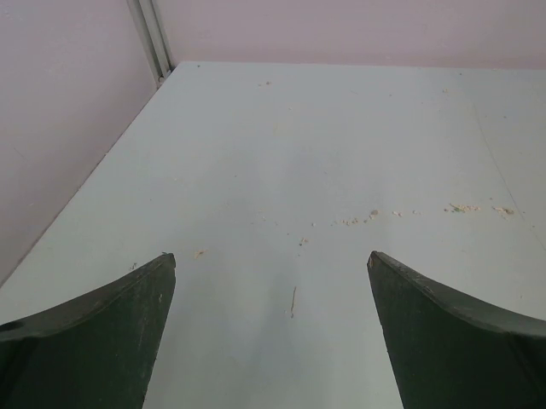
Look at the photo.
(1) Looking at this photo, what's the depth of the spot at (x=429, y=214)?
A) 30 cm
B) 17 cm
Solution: A
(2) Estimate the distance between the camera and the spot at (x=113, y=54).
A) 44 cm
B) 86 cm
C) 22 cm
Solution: A
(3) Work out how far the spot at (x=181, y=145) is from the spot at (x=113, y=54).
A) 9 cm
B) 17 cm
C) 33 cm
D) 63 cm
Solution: B
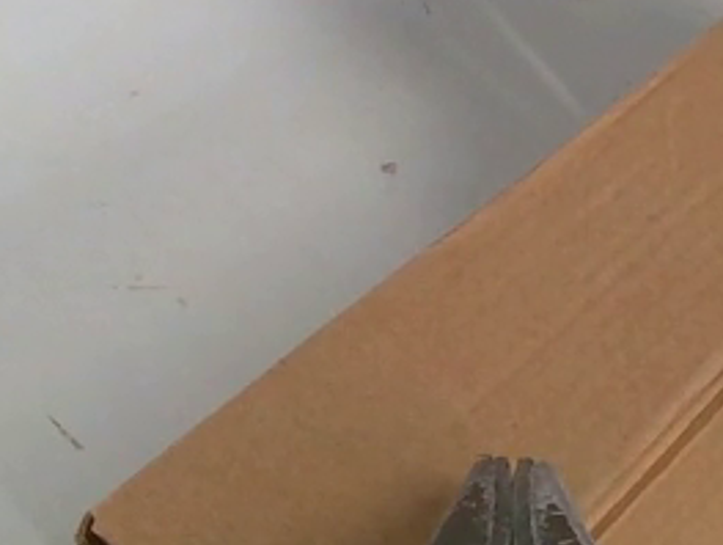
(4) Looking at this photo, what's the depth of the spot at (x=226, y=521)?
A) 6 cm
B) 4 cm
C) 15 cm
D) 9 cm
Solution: C
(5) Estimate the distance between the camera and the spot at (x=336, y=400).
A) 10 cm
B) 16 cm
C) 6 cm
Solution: B
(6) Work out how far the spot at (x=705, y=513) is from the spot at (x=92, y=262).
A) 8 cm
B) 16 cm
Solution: B
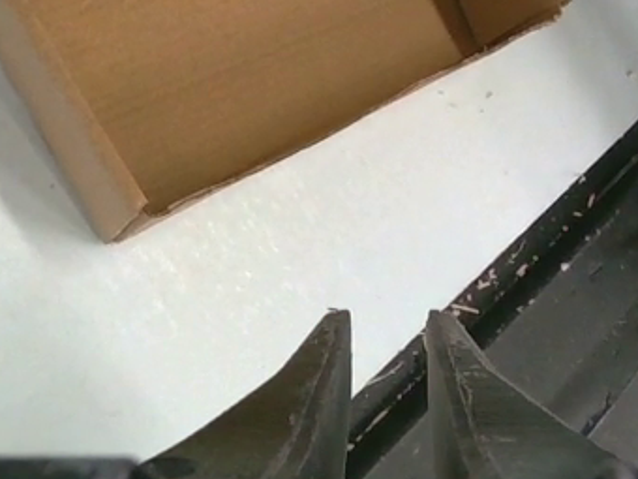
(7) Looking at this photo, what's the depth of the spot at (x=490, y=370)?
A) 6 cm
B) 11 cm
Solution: B
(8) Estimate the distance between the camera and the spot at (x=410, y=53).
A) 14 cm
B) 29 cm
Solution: B
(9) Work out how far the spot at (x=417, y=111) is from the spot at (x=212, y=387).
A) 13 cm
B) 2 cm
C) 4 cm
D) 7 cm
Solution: A
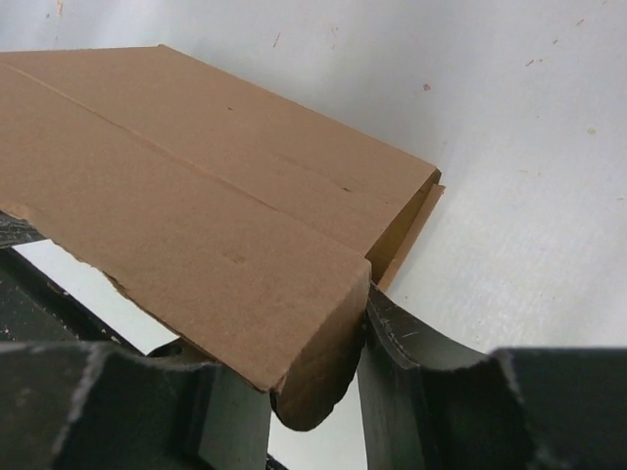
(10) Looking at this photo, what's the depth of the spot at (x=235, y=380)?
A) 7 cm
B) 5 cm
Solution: A
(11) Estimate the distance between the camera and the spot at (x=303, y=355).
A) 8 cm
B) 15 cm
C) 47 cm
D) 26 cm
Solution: A
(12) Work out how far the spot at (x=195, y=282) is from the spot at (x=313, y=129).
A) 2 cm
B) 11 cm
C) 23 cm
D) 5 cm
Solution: B
